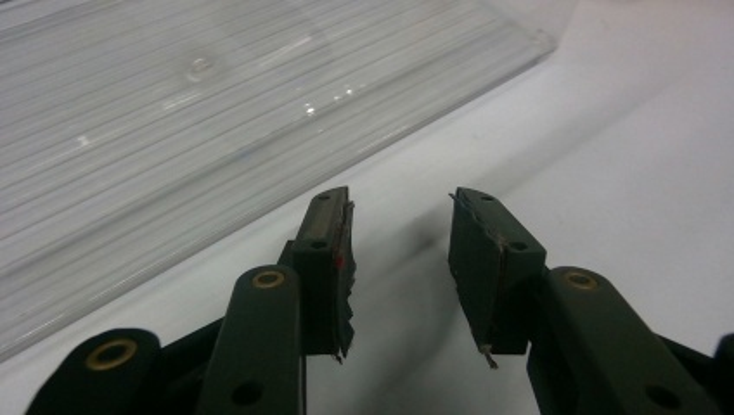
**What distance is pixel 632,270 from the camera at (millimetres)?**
111

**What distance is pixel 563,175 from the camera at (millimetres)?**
128

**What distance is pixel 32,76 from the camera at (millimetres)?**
157

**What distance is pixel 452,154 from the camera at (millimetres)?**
132

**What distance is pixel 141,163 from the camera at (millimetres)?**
138

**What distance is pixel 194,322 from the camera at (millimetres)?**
107

